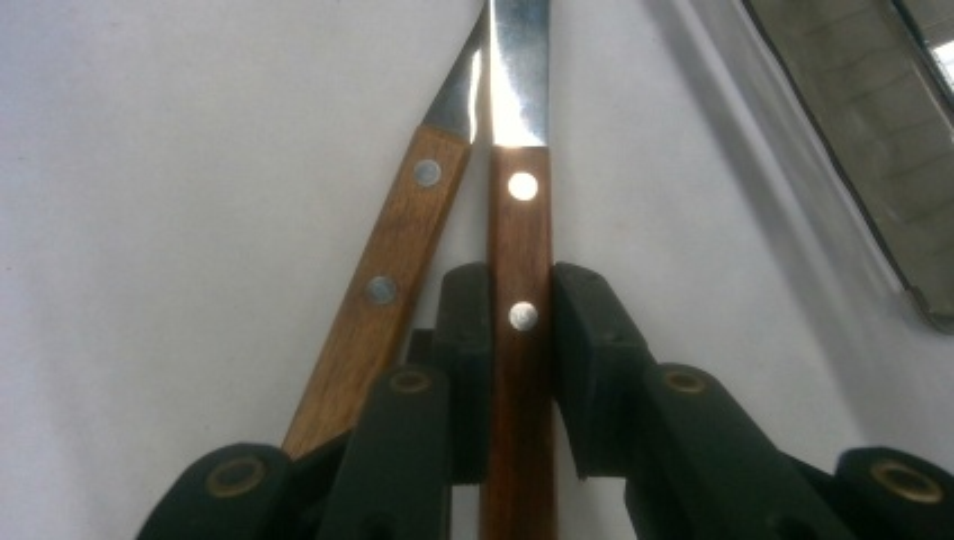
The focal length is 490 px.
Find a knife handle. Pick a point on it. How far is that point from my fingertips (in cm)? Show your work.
Where the fingertips would meet: pixel (515, 298), depth ~ 11.2 cm
Knife handle: pixel (363, 343), depth ~ 10.1 cm
Ahead = object depth - fingertip depth = 10.1 - 11.2 = -1.1 cm
Right of the fingertips ~ -3.2 cm
Down from the fingertips ~ 0.9 cm
Distance = sqrt(ahead**2 + right**2 + down**2) = sqrt((-1.1)**2 + (-3.2)**2 + 0.9**2) = 3.5 cm
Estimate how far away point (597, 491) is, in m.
0.106
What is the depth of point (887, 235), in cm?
11.1
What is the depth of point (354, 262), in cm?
11.4
